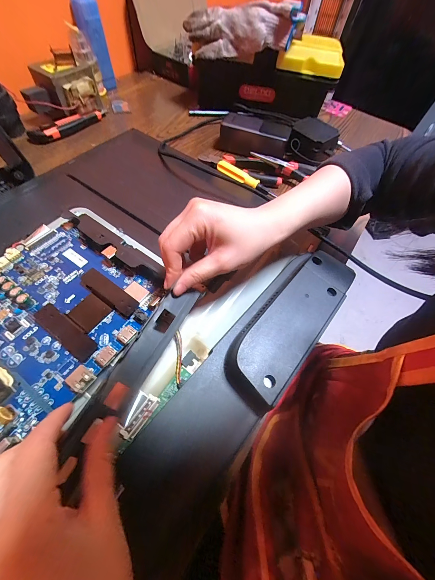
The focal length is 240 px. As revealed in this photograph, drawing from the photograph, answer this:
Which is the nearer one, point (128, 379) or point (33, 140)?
point (128, 379)

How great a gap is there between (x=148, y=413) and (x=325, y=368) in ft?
0.659

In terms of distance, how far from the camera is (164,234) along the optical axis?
21.2 centimetres

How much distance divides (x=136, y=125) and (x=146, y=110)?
57 millimetres

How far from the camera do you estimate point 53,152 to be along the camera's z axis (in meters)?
0.439

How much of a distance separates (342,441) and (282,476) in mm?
143

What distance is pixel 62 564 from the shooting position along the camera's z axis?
0.100 m

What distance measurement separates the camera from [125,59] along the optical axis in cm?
67.5

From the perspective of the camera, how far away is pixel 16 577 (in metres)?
0.092

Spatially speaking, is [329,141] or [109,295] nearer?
[109,295]

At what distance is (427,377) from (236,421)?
150 millimetres

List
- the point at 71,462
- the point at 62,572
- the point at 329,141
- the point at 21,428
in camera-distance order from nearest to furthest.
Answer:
the point at 62,572 → the point at 71,462 → the point at 21,428 → the point at 329,141

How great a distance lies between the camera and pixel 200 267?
208 mm

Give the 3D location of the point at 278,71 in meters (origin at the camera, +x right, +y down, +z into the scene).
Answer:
(0.116, -0.415, 0.450)

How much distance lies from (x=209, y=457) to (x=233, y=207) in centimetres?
21.9

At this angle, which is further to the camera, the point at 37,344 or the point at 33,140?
the point at 33,140

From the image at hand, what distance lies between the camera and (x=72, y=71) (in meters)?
0.428

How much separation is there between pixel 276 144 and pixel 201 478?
1.640ft

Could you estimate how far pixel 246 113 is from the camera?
51.5 centimetres

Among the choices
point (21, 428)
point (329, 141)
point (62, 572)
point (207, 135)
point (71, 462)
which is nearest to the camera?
point (62, 572)

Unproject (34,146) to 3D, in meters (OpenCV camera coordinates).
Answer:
(-0.333, -0.262, 0.433)

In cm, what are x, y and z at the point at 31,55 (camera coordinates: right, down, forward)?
(-63.1, -79.4, 80.4)

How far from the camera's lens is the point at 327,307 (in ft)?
0.821
